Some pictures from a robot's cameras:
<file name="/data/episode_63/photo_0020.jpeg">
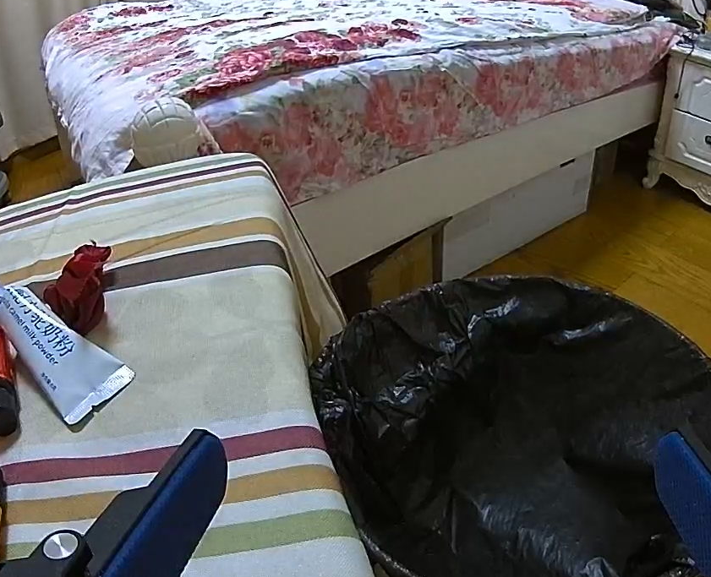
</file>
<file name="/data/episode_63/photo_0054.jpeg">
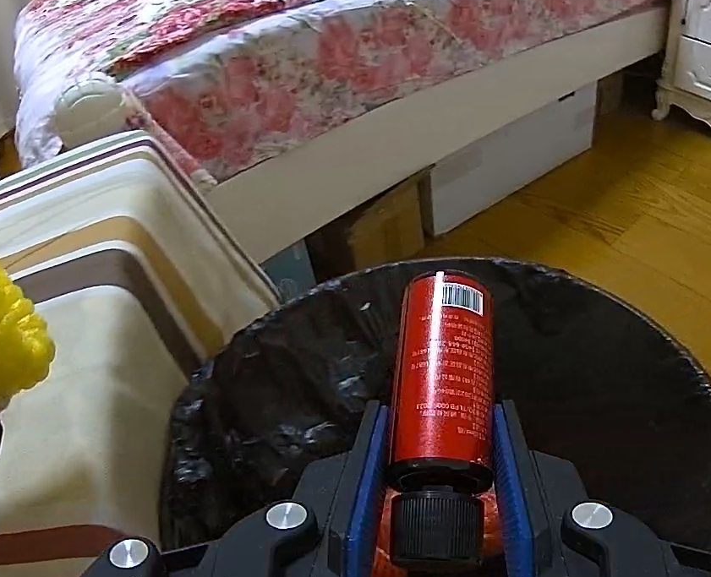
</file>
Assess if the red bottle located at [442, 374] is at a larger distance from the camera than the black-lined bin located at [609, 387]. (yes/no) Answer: No.
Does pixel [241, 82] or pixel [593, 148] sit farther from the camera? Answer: pixel [593, 148]
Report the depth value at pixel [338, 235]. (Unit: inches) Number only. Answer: 38.5
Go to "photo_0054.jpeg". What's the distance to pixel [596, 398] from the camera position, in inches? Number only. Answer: 10.6
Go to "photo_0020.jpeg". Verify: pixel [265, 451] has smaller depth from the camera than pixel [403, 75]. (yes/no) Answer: Yes.
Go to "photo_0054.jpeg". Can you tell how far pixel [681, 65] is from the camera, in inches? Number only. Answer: 51.6
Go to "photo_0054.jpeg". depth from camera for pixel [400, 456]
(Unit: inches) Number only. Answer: 4.1
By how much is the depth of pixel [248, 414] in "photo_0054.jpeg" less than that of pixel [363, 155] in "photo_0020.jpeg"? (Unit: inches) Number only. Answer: 23.7
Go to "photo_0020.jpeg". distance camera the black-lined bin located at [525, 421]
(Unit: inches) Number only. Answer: 15.3
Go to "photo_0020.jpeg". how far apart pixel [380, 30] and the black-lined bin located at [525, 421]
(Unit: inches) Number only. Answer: 32.9
